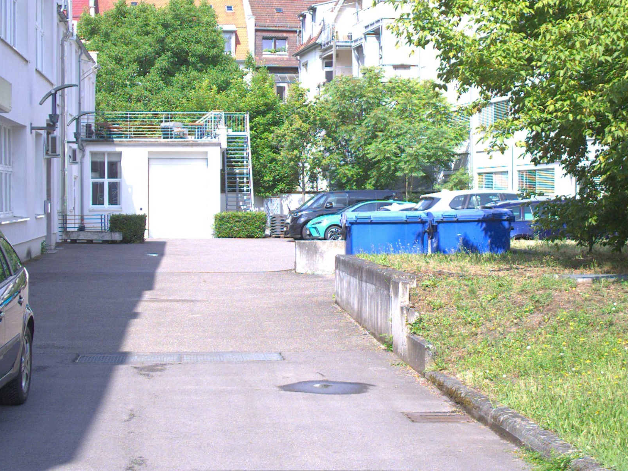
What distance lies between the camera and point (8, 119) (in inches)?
1011

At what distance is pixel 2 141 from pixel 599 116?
15389mm

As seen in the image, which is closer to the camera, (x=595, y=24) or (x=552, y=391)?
(x=552, y=391)

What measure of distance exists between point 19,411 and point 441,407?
11.2 ft

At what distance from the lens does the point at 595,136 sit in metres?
14.7

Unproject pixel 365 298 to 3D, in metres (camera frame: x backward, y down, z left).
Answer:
(-17.25, 0.80, -0.66)

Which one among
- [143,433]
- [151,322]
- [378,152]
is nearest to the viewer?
[143,433]

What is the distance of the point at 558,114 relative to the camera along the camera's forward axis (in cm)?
1408

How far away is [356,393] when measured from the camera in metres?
11.8

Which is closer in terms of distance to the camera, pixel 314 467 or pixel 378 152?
pixel 314 467

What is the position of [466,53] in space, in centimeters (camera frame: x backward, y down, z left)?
(-1461, -196, -166)

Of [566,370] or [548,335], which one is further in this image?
[548,335]

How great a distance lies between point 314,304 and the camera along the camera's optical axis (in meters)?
20.0

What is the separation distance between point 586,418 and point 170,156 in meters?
48.0

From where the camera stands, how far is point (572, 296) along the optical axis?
1362 cm

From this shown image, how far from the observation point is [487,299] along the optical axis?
46.1 ft

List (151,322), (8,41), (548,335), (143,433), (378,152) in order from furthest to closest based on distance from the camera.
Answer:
(378,152) → (8,41) → (151,322) → (548,335) → (143,433)

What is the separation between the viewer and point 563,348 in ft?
40.2

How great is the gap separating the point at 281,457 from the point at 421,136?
5228 centimetres

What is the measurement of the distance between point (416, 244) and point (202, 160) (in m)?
37.0

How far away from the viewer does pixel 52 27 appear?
3309 centimetres

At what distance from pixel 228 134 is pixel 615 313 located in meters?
52.0

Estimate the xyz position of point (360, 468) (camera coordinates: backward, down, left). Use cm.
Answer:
(-826, 142, -28)
